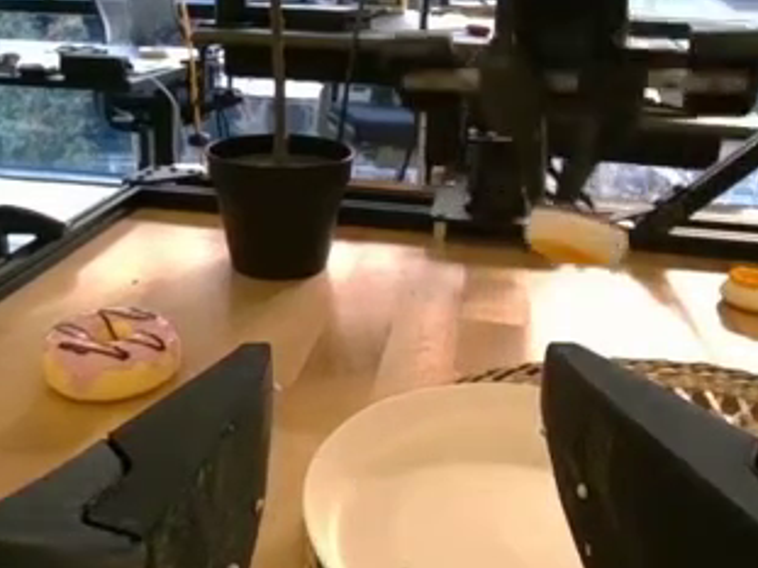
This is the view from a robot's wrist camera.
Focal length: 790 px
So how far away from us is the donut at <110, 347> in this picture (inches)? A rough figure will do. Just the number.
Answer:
17
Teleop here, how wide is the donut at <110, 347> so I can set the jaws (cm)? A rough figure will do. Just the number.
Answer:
7
